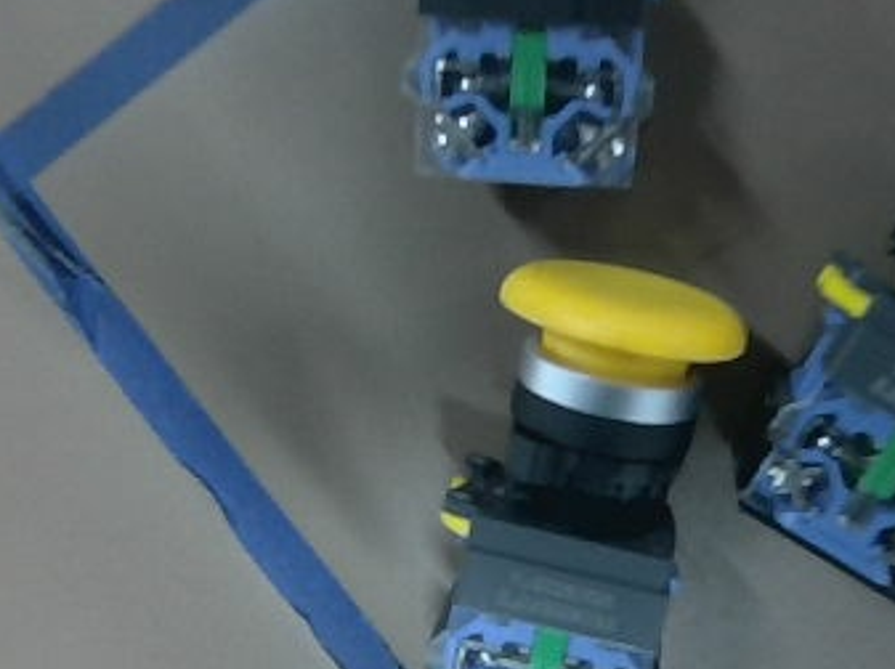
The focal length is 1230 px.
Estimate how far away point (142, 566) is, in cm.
22.4
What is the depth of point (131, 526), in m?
0.223
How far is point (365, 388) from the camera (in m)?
0.217
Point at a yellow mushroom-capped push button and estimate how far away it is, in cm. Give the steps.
Position in the image: (612, 322)
Edges: (499, 294), (739, 354)
Size in pixels = sqrt((739 - 499)^2 + (354 - 294)^2) = 247 px
Actual size ≈ 3.7 cm
Distance = focal length * actual size / size in pixels = 1230 * 3.7 / 247 = 18.4 cm
